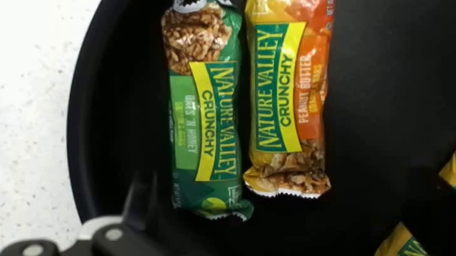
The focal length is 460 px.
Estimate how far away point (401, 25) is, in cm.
24.0
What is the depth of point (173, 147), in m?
0.253
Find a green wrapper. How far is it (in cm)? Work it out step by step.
Location: (202, 23)
Opposite edges: (169, 108), (234, 104)
Size in the image = sqrt((234 - 169)**2 + (108 - 104)**2) = 65 px
Actual size ~ 3.4 cm
Depth = focal length * actual size / size in the image = 460 * 3.4 / 65 = 24.1 cm
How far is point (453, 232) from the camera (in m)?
0.125
